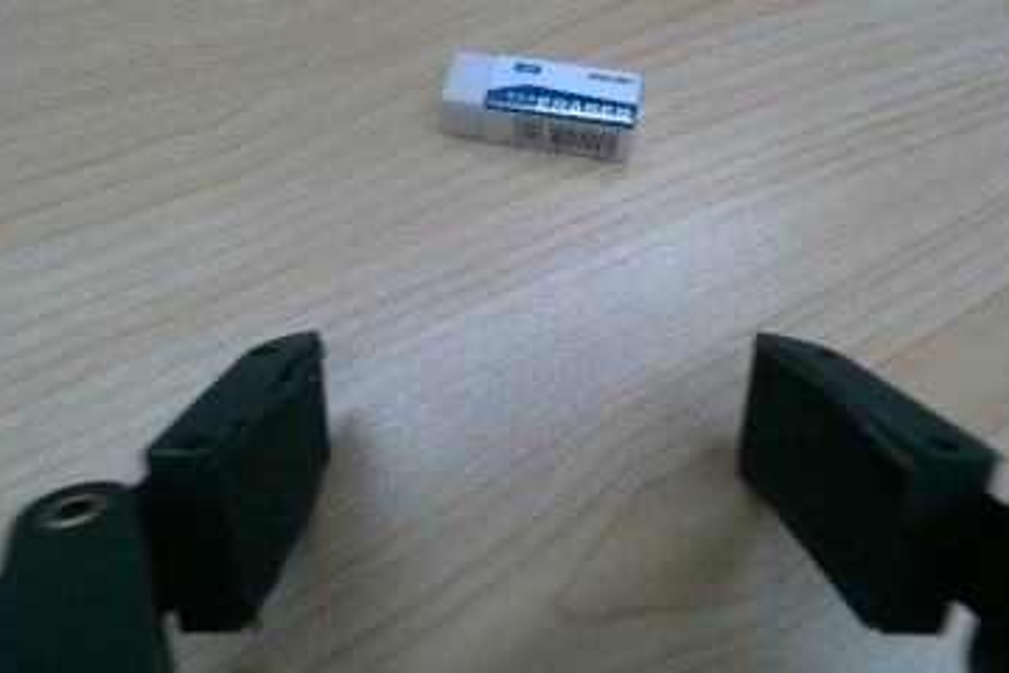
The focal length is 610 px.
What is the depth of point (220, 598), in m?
0.066
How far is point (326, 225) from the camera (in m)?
0.128
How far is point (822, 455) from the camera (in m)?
0.073
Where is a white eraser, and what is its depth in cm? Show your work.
Position in the image: (536, 105)
Endpoints: (444, 90), (638, 118)
Span in pixels = √((638 - 444)² + (118 - 90)²) = 196 px
Physical span ≈ 4.2 cm
Distance = focal length · physical span / span in pixels = 610 · 4.2 / 196 = 13.1 cm
